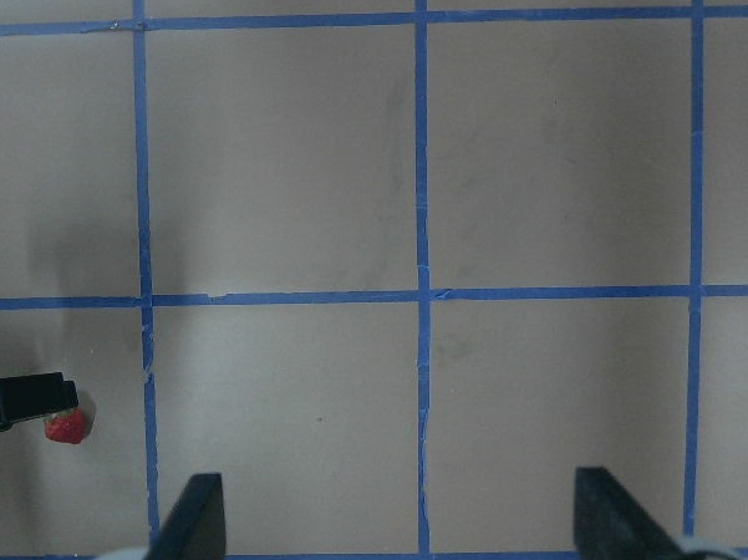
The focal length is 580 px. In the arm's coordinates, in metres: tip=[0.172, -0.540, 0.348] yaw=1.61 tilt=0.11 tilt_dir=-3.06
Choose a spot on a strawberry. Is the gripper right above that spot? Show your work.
Strawberry: pixel (66, 427)
Going straight down, the gripper lands at: (372, 345)
Error right in the image ≈ -0.260 m
Error up in the image ≈ -0.061 m
Image right, in the arm's axes = (cos(yaw), sin(yaw)) = (cos(1.61), sin(1.61)) = (-0.039, 0.999)
Image up, in the arm's axes = (-sin(yaw), cos(yaw)) = (-0.999, -0.039)
Move = error right · image right + error up · image up = -0.260 · (-0.039, 0.999) + (-0.061) · (-0.999, -0.039) = (0.071, -0.257) m
Goal = tip + move = (0.172, -0.540) + (0.071, -0.257) = (0.243, -0.797) m
Distance to move = √(0.071² + (-0.257)²) = 0.267 m
Lined up (within 0.02 m)? 0.267 ≥ 0.02, so no
